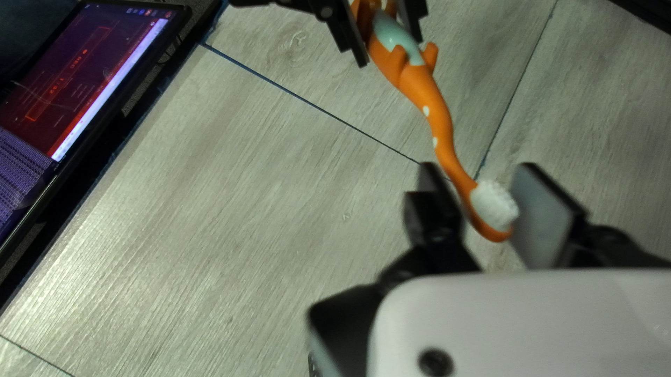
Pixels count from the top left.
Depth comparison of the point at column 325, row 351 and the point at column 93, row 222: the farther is the point at column 93, row 222.
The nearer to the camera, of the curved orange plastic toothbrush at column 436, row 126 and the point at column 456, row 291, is the point at column 456, row 291.
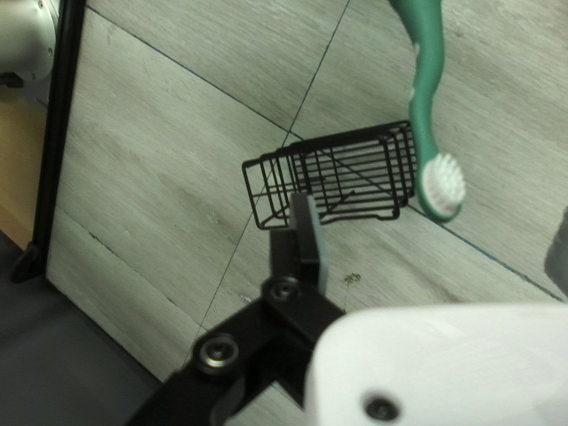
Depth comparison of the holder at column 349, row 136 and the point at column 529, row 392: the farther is the holder at column 349, row 136.
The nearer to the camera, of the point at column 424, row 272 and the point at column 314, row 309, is the point at column 314, row 309.
